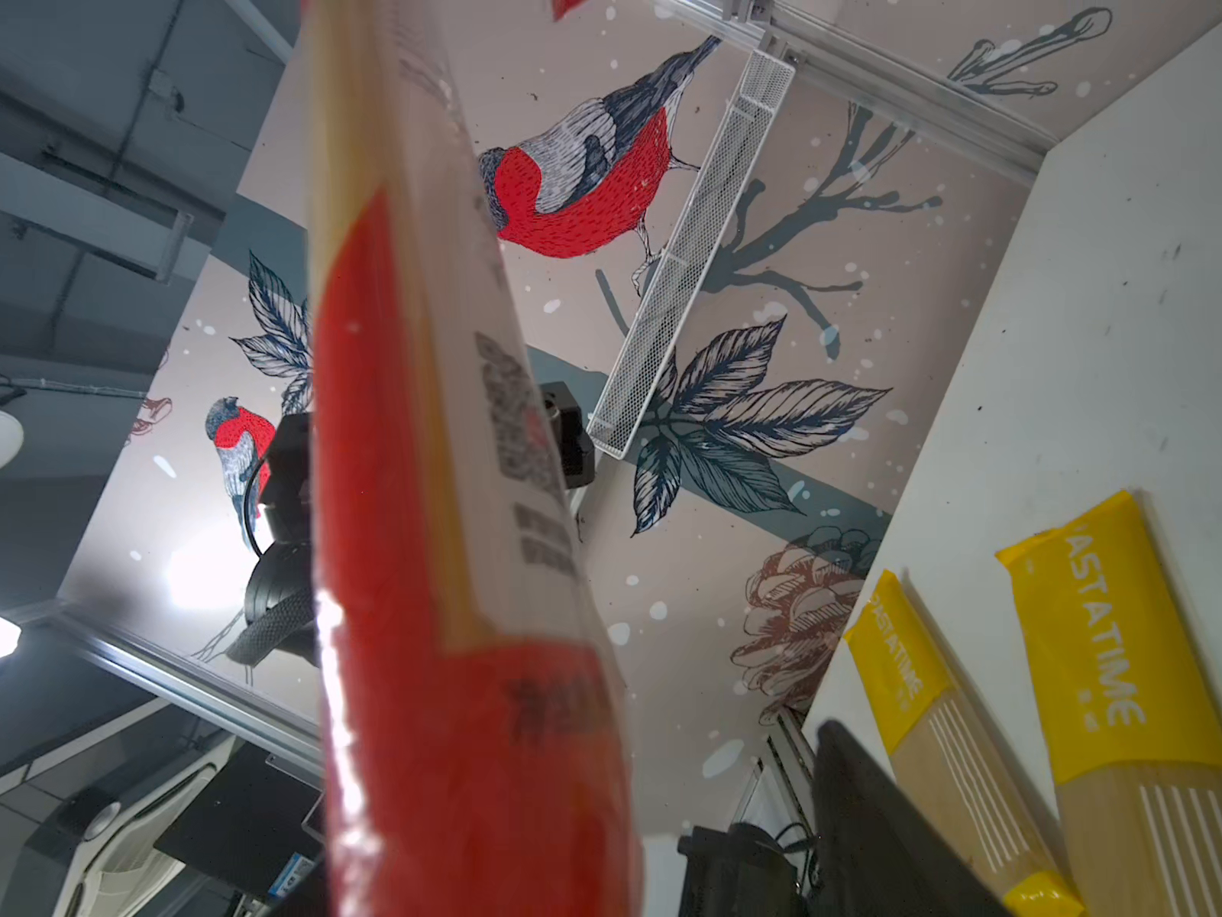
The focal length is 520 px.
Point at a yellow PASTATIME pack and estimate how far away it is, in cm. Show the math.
Position in the image: (1124, 701)
Endpoints: (1054, 530), (1140, 760)
Size in pixels = sqrt((1140 - 1054)**2 + (760 - 530)**2) = 246 px
Actual size ~ 13.4 cm
Depth = focal length * actual size / size in pixels = 520 * 13.4 / 246 = 28.3 cm
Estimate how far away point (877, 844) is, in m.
0.069
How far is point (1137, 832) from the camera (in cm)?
23.2
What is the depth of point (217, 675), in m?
0.679
